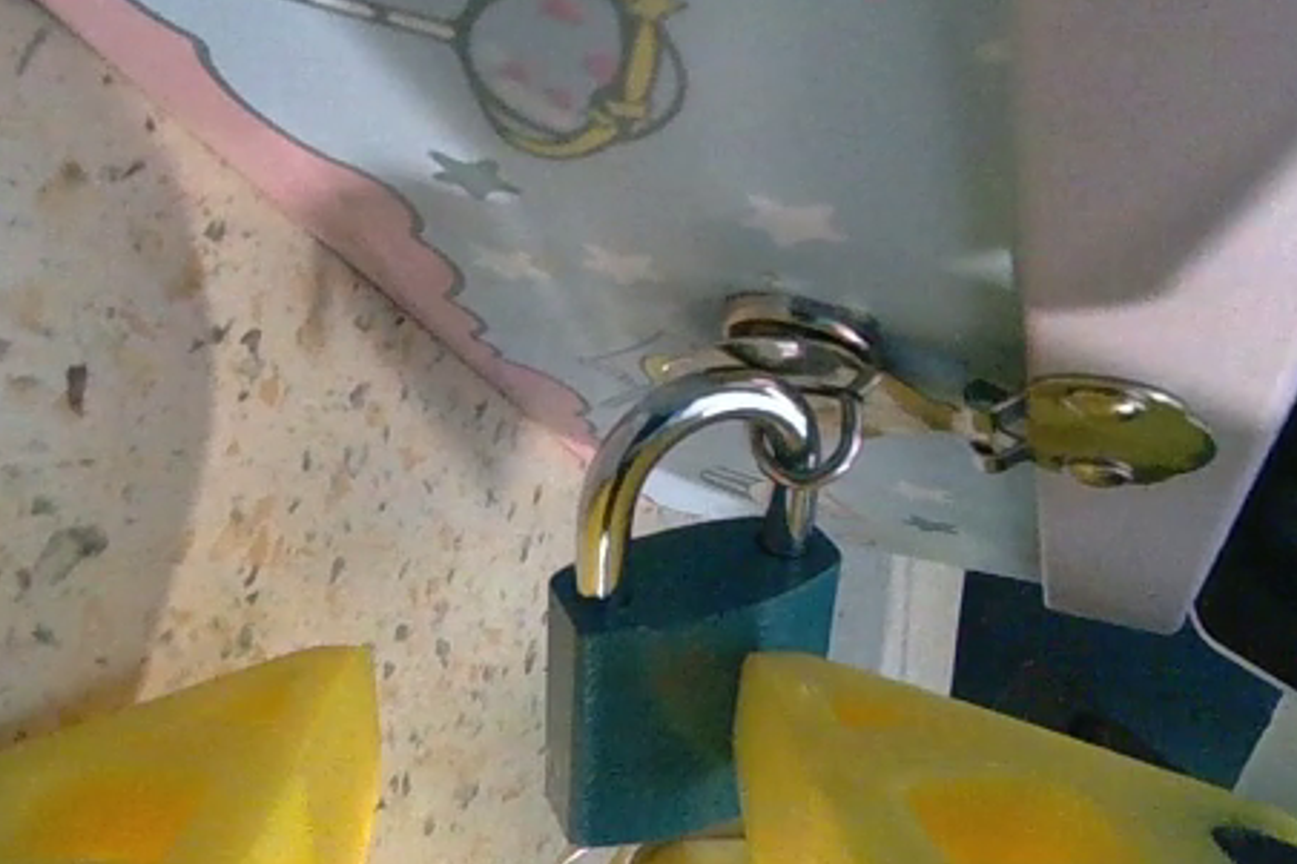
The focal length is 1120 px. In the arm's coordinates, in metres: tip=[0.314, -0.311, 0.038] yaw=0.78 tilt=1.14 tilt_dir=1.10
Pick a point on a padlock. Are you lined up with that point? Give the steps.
Padlock: at (661, 618)
Spot straight below the gripper: (557, 704)
Error right in the image ≈ 0.001 m
Error up in the image ≈ 0.010 m
Image right, in the arm's axes = (cos(yaw), sin(yaw)) = (cos(0.78), sin(0.78)) = (0.711, 0.703)
Image up, in the arm's axes = (-sin(yaw), cos(yaw)) = (-0.703, 0.711)
Move = error right * image right + error up * image up = 0.001 * (0.711, 0.703) + 0.010 * (-0.703, 0.711) = (-0.006, 0.008) m
Target = tip + move = (0.314, -0.311) + (-0.006, 0.008) = (0.308, -0.303) m
Distance to move = sqrt((-0.006)^2 + 0.008^2) = 0.010 m
Lined up (within 0.02 m)? 0.010 < 0.02, so yes
